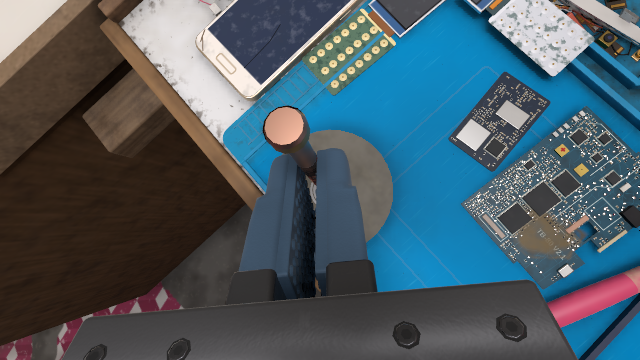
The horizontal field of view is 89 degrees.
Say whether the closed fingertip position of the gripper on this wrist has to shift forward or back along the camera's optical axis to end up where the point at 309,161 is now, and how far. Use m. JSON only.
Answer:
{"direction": "back", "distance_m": 0.025}

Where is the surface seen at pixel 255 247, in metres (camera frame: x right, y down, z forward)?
(-0.017, 0.018, 0.087)

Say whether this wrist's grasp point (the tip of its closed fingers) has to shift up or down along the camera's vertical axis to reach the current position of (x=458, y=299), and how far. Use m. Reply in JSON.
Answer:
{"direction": "down", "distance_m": 0.019}

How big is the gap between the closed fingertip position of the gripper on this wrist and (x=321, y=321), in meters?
0.07

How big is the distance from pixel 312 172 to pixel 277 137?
0.04 m

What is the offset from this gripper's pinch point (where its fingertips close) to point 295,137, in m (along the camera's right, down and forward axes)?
(-0.005, -0.014, -0.051)

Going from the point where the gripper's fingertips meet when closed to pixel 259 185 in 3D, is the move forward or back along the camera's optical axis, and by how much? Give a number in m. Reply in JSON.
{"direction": "forward", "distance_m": 0.100}

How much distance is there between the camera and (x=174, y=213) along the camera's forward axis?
2.270ft

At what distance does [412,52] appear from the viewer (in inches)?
9.00

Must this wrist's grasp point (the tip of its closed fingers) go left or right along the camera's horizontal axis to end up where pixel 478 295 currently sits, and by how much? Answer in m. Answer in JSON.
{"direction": "right", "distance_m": 0.031}

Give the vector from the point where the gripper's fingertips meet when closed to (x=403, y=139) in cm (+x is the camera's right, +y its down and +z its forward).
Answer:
(5.8, -3.1, 9.1)

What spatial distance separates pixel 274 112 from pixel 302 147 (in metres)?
0.01

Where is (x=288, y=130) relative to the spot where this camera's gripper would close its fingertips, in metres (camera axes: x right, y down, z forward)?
(-0.007, -0.016, -0.050)

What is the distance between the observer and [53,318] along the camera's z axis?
0.68 metres

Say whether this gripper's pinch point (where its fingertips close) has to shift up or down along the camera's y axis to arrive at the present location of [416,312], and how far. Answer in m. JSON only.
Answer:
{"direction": "down", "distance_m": 0.021}

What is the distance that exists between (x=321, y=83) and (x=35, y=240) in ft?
1.53

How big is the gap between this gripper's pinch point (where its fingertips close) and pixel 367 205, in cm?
7.6

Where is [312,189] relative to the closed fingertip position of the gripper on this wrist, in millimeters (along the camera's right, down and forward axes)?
(-3, 3, 73)

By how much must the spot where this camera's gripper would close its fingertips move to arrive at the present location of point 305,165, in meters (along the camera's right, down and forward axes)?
(-0.003, -0.008, -0.023)

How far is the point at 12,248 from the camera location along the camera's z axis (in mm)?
422
